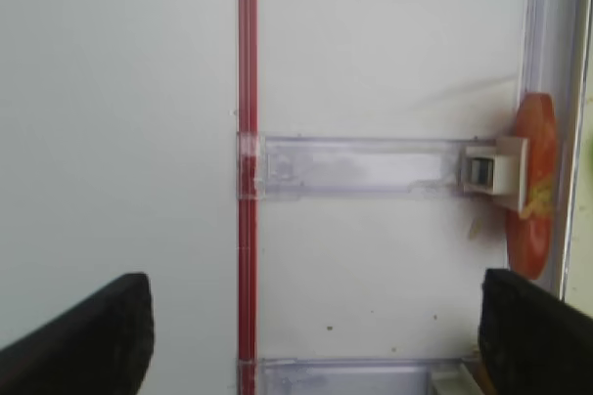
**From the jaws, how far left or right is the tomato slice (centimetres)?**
10.6 cm to the right.

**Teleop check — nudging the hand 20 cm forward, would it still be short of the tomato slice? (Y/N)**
N.

